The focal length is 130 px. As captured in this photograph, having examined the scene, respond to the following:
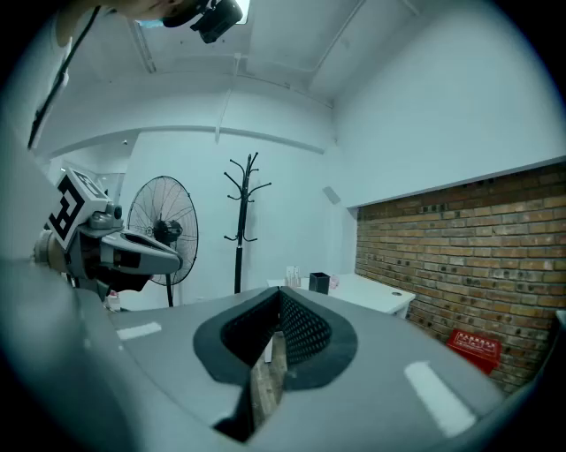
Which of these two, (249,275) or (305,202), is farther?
(305,202)

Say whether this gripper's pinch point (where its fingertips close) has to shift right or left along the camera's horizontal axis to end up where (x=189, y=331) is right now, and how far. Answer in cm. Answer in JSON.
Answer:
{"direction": "left", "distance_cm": 3.3}

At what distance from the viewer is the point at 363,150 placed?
1.112 meters

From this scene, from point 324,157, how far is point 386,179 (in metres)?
0.827

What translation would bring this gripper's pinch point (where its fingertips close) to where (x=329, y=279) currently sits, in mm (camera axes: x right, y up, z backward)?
(269, -271, -585)

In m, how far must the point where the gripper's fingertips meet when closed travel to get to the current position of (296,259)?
1.265

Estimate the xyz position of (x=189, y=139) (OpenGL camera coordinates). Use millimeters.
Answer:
(-980, 874, -1109)

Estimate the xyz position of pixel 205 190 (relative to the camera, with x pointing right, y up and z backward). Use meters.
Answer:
(-0.721, 0.295, -1.134)

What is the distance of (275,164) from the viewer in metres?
1.343

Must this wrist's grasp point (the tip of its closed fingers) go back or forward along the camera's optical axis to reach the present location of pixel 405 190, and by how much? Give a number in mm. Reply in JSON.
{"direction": "forward", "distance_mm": 627}

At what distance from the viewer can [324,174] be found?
1.480m

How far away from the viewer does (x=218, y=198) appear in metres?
1.164

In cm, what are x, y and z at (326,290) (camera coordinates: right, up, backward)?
(24.8, -38.5, -68.3)

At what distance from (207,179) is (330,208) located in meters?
1.328

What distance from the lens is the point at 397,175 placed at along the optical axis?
0.790 metres

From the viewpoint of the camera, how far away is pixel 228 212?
3.872ft

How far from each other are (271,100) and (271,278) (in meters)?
2.069

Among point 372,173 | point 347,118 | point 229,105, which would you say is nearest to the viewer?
point 372,173

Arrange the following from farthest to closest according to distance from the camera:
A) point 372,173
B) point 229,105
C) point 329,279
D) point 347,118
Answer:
point 347,118
point 229,105
point 372,173
point 329,279

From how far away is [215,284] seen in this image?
1.092 meters

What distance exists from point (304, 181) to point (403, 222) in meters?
1.021

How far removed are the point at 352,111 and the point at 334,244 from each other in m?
1.574

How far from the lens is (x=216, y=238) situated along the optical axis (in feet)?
3.715

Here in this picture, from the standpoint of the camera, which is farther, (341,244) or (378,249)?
(341,244)

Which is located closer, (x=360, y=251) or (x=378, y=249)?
(x=378, y=249)

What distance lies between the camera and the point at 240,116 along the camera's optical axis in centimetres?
121.2

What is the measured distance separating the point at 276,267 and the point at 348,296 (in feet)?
2.435
